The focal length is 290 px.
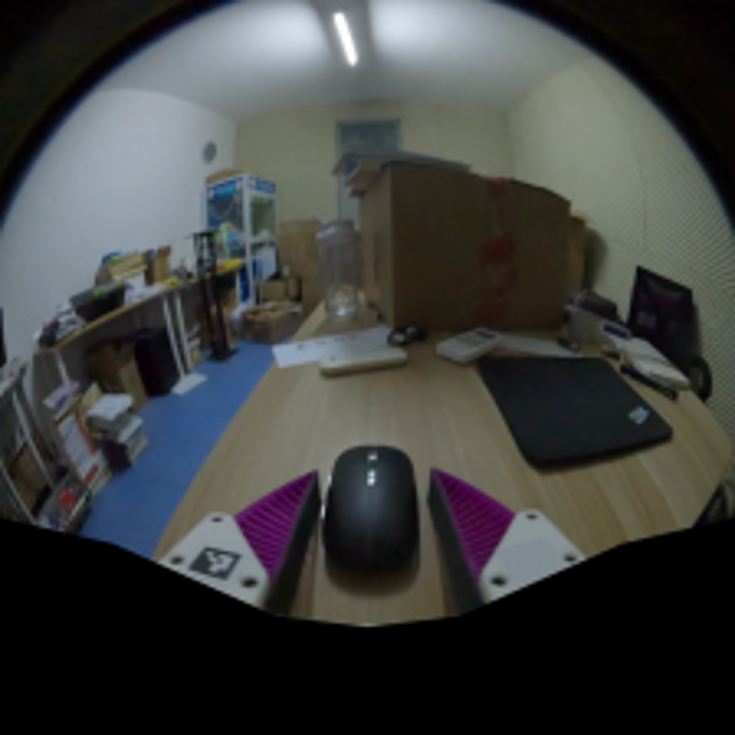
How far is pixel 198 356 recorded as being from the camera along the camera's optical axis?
2270mm

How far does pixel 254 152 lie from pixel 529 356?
442.5 cm

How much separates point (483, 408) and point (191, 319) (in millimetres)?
3003

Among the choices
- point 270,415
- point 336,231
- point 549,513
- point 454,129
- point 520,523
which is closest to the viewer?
point 520,523

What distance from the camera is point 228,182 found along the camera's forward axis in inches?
100.19

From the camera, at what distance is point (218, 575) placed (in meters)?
0.065

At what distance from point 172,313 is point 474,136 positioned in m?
4.108

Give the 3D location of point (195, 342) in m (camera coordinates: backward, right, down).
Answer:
(-2.252, -1.560, -0.215)

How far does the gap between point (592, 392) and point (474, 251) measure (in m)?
0.311

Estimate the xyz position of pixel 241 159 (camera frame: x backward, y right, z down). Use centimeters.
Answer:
(-302.2, -184.8, -302.2)

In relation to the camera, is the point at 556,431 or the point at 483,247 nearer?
the point at 556,431

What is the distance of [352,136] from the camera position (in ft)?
9.418

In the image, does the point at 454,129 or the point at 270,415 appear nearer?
the point at 270,415

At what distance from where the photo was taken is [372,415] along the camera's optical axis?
287mm

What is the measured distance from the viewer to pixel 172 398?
5.552ft

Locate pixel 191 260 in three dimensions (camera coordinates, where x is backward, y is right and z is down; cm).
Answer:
(-260.7, -197.1, -118.4)

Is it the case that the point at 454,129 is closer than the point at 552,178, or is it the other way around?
the point at 552,178

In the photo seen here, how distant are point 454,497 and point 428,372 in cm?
24.9

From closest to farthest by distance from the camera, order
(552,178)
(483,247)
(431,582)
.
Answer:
(431,582)
(483,247)
(552,178)

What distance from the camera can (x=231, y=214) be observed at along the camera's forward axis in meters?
2.718

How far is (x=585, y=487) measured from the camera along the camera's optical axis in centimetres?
16.8

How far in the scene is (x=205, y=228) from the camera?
9.108 feet

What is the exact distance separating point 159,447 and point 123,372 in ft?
2.197
